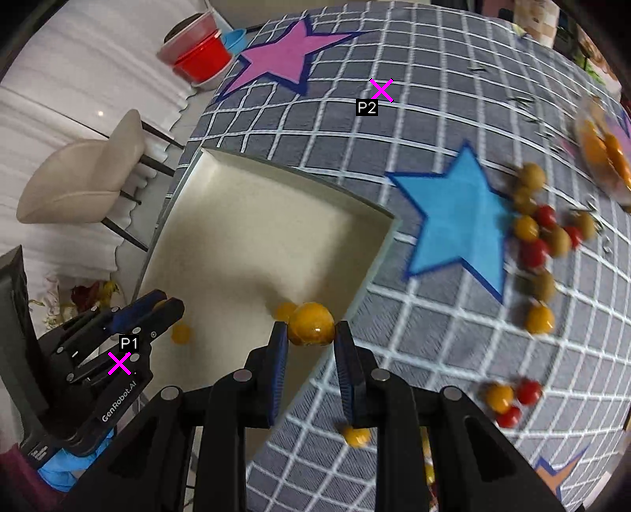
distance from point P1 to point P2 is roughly 0.315 metres
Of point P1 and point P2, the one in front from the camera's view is point P1.
